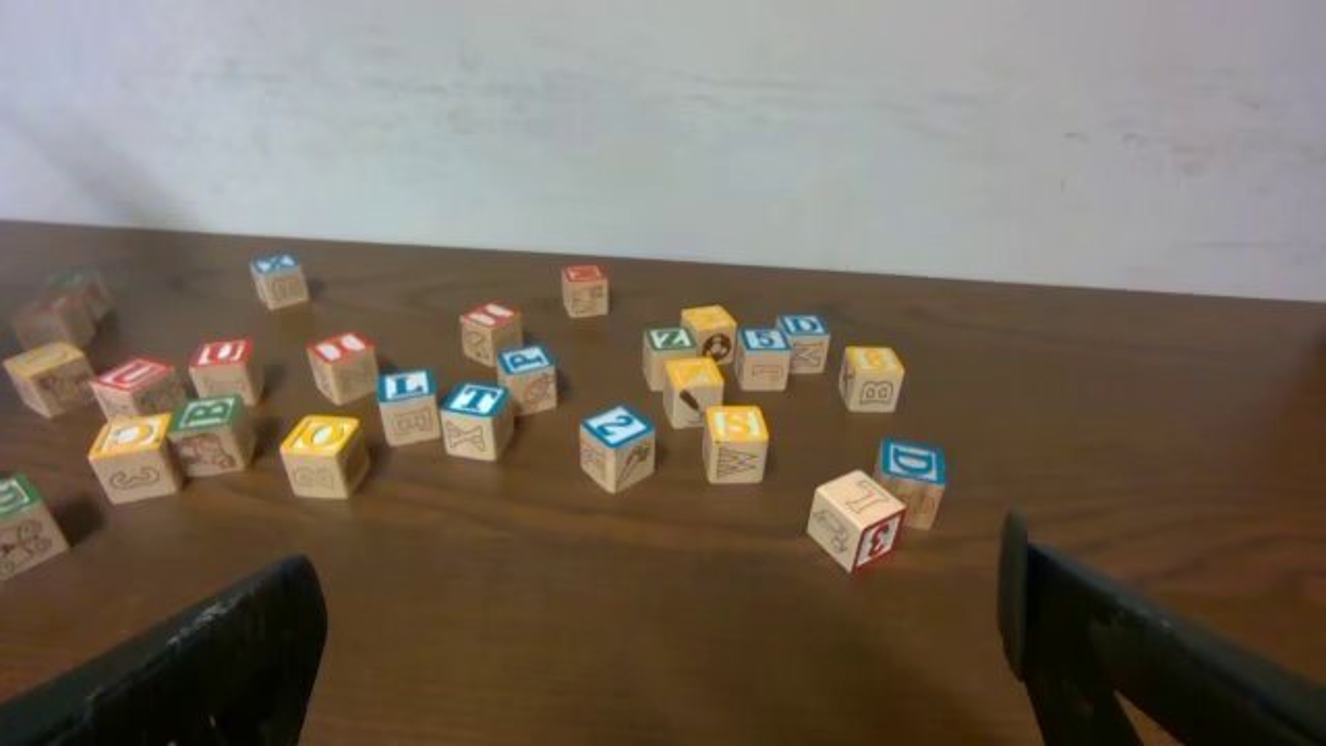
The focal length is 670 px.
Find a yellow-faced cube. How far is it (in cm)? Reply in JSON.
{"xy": [873, 365], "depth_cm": 40.7}
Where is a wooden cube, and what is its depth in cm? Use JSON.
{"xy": [854, 527], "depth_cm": 30.1}
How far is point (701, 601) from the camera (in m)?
0.296
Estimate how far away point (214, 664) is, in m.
0.070
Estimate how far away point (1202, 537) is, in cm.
33.9
